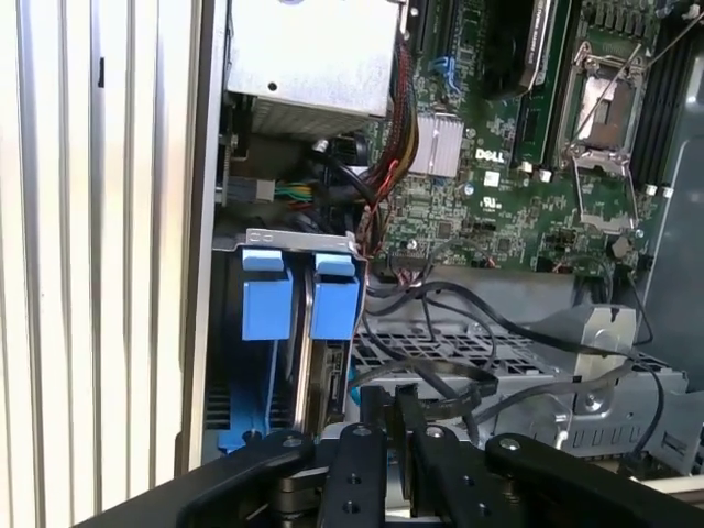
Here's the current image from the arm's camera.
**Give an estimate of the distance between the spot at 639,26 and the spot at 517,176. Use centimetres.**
16.4 centimetres

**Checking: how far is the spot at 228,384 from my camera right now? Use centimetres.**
28.8 centimetres

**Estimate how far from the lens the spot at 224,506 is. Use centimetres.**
8.6 centimetres

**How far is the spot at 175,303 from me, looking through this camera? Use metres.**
0.331 metres

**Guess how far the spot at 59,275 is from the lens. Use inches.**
11.9 inches

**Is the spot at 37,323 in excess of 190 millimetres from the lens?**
yes

